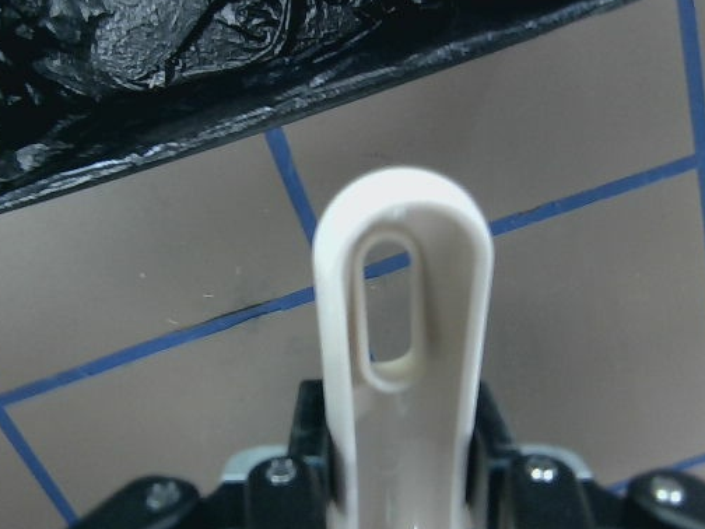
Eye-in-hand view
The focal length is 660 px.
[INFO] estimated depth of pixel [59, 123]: 31.3 centimeters
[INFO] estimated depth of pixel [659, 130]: 38.9 centimeters
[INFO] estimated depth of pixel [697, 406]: 47.8 centimeters
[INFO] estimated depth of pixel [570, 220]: 40.8 centimeters
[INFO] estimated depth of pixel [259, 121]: 26.7 centimeters
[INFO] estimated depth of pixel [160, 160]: 26.8 centimeters
